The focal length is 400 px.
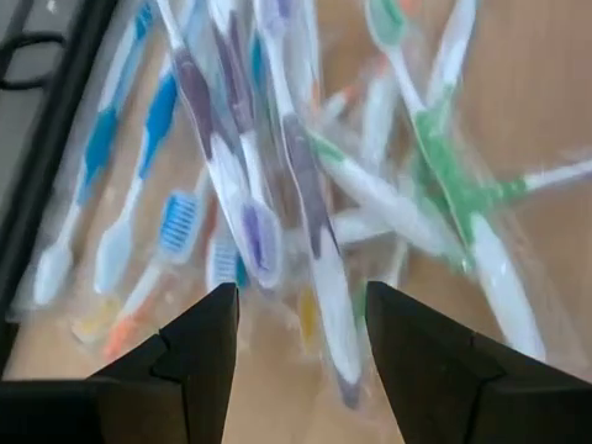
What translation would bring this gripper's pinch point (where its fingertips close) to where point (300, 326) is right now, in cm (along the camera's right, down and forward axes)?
(0.1, 2.6, 6.6)

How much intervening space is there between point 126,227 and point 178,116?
2.19 inches

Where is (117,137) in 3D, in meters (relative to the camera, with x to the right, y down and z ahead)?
(-0.092, -0.043, 0.198)

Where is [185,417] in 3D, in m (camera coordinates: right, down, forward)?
(-0.017, 0.030, 0.059)

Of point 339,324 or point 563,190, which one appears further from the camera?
point 563,190

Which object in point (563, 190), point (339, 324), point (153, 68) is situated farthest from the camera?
point (153, 68)

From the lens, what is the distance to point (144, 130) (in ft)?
0.587

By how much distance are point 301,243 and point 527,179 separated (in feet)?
0.331

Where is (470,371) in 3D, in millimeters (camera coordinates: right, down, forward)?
(27, 23, 64)

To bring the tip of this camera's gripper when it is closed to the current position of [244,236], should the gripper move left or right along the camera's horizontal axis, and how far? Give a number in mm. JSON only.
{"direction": "left", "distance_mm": 21}

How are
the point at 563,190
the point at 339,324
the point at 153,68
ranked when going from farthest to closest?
the point at 153,68 > the point at 563,190 > the point at 339,324

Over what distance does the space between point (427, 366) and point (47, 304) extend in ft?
0.603

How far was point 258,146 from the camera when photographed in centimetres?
16.6

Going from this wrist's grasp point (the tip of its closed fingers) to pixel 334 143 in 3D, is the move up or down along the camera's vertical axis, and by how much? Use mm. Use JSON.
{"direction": "up", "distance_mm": 53}

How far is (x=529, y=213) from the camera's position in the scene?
180 mm

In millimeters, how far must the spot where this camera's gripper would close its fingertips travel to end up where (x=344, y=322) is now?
56

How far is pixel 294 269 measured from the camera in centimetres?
16.3

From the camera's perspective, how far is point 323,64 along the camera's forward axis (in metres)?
0.204

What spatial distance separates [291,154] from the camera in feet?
0.547

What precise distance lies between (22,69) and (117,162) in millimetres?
1321

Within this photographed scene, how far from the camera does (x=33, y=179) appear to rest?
194 mm

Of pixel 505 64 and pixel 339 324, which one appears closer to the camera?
pixel 339 324

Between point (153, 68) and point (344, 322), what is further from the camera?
point (153, 68)

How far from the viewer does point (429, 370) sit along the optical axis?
0.075 metres

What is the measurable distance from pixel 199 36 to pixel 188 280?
0.110 m

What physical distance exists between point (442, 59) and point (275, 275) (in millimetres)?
127

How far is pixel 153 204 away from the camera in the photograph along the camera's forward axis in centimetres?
17.1
